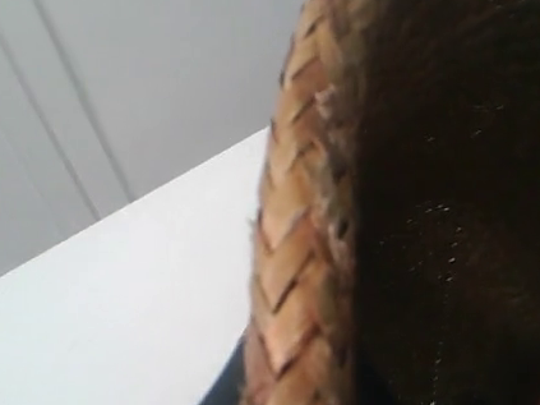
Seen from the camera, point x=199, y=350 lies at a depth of 50 centimetres.
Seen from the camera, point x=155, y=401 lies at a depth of 47 centimetres.
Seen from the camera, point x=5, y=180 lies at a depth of 61 centimetres.
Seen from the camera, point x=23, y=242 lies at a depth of 65 centimetres.
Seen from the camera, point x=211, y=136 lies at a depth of 70 centimetres.
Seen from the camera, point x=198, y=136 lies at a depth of 69 centimetres.
